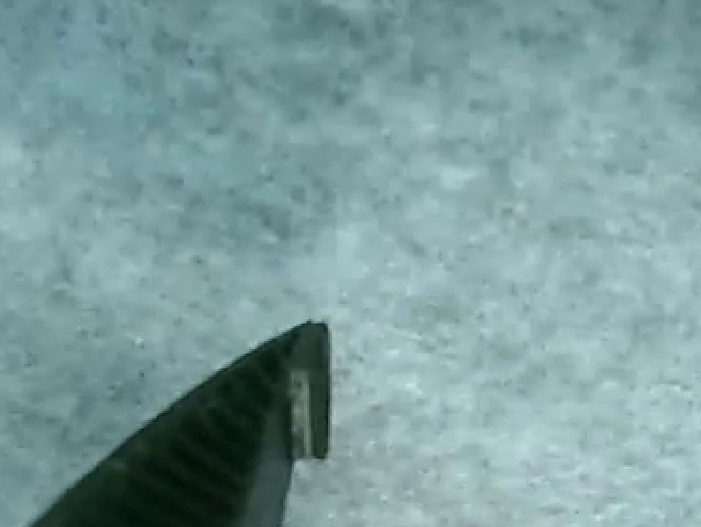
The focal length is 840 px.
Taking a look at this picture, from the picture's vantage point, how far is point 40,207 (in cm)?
13.3

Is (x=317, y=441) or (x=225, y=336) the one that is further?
(x=225, y=336)

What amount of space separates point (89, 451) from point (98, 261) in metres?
0.04

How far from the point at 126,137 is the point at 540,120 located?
0.201 ft

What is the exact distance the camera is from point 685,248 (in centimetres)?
13.0

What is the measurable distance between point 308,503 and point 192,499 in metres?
0.07

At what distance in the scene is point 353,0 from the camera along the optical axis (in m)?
0.11

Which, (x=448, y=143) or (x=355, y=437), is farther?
(x=355, y=437)

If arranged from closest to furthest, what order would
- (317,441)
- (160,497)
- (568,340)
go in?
(160,497)
(317,441)
(568,340)

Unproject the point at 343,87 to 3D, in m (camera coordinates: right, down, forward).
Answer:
(-0.001, -0.025, 0.120)

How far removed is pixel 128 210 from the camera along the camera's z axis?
0.434 ft

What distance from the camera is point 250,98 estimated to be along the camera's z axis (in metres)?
0.12

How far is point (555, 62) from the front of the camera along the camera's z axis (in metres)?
0.12

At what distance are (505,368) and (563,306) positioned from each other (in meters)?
0.01

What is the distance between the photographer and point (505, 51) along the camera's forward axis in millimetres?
115

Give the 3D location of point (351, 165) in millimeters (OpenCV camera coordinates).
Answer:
(0, -15, 125)

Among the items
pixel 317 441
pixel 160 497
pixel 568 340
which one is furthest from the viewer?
pixel 568 340

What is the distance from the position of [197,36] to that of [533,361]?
74mm

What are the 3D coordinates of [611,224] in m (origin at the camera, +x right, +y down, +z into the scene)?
(0.040, -0.006, 0.128)

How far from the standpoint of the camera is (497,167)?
12.4 centimetres

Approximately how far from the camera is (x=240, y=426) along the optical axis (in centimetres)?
10.6

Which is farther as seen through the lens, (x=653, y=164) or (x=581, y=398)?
(x=581, y=398)
